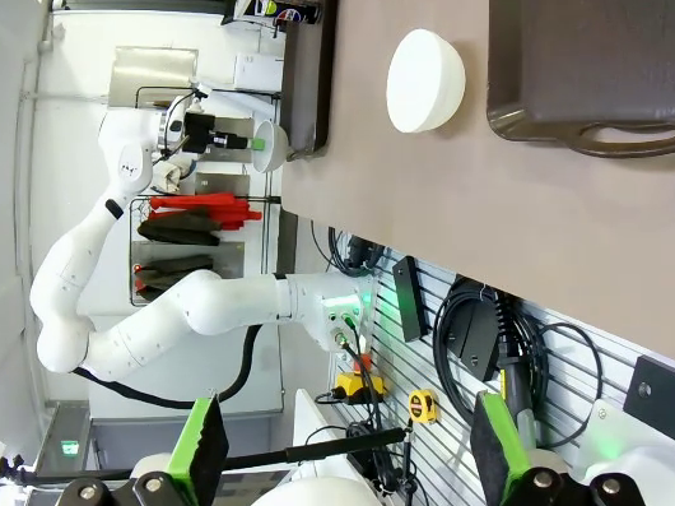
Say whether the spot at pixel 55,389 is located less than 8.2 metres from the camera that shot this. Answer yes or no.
Yes.
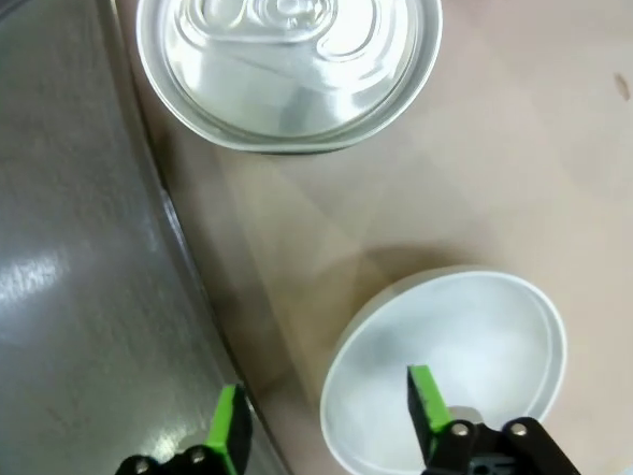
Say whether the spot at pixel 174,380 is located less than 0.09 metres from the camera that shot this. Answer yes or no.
No.
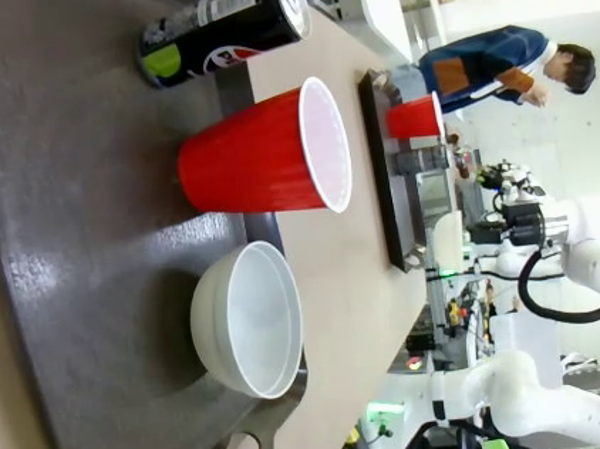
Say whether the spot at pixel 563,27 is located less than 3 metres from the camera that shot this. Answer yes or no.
No.
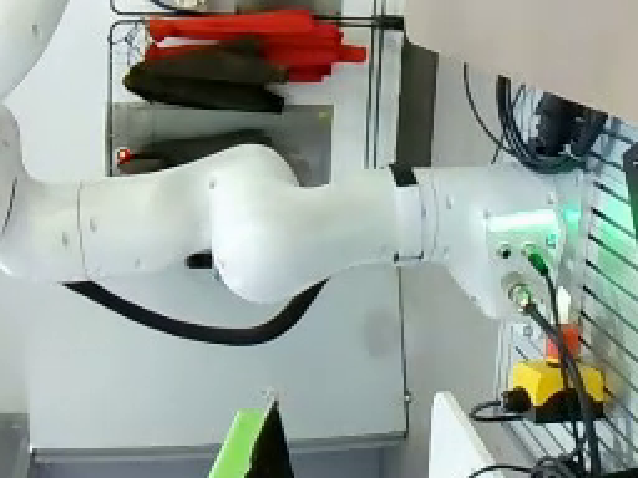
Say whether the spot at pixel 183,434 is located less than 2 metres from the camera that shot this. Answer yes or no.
No.
